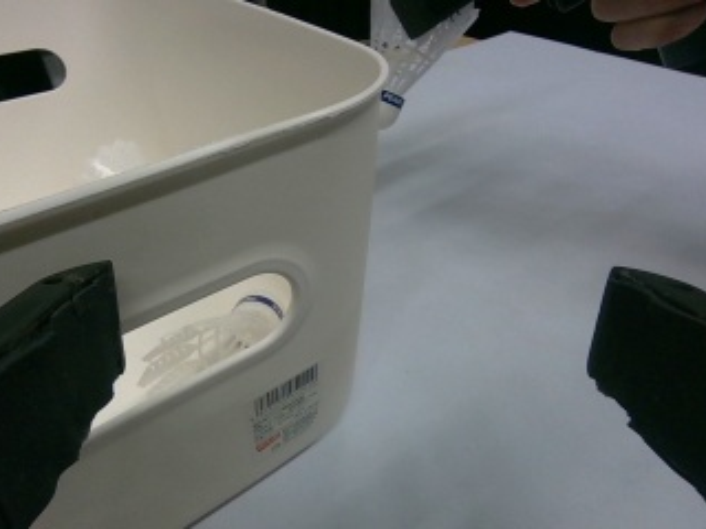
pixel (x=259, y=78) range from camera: 19.5 centimetres
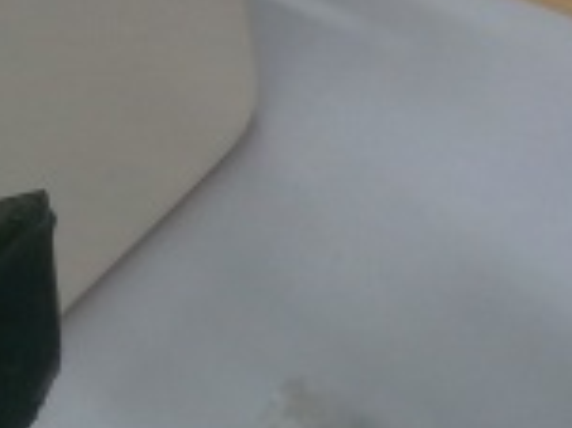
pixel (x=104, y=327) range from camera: 26.4 centimetres
